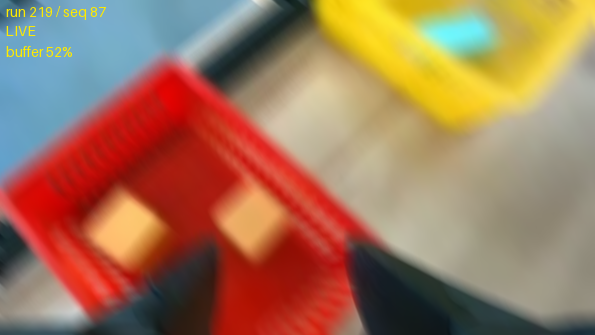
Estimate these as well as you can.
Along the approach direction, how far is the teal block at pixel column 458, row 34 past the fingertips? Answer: 16.4 centimeters.
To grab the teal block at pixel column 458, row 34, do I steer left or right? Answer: Right.
